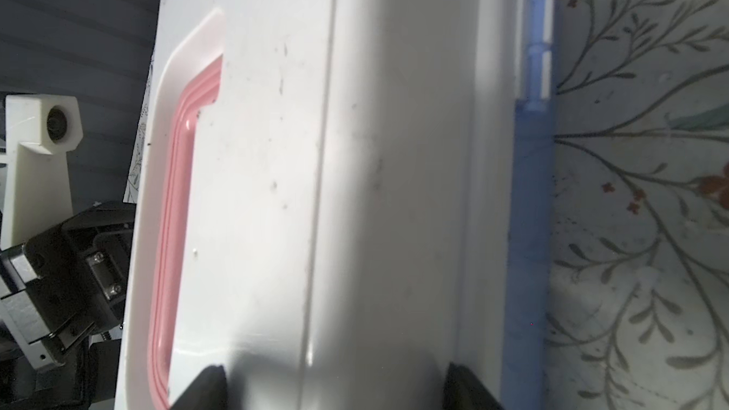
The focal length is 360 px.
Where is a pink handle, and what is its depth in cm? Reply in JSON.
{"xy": [199, 95], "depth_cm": 13.8}
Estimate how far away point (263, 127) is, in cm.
9.0
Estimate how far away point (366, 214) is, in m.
0.072
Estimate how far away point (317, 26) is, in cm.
7.8
